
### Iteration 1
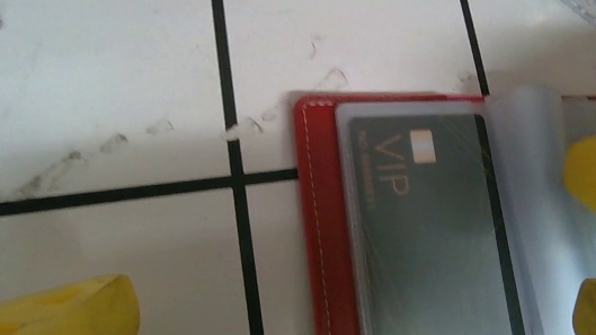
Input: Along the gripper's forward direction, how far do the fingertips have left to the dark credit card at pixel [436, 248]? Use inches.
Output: Still 1.7 in.

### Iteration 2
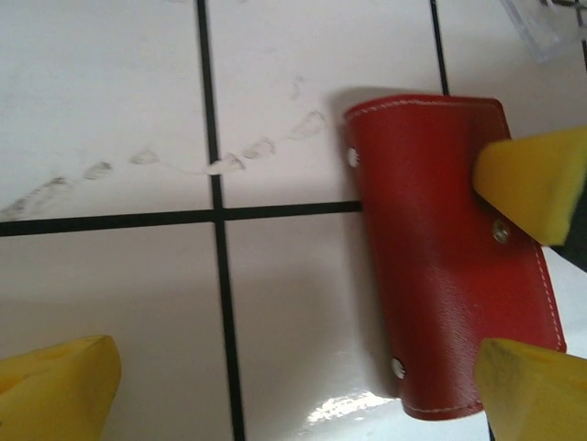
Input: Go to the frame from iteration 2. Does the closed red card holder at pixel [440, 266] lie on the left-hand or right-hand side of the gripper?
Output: That's right.
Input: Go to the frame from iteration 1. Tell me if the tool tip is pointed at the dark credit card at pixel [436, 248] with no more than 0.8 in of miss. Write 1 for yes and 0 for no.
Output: 0
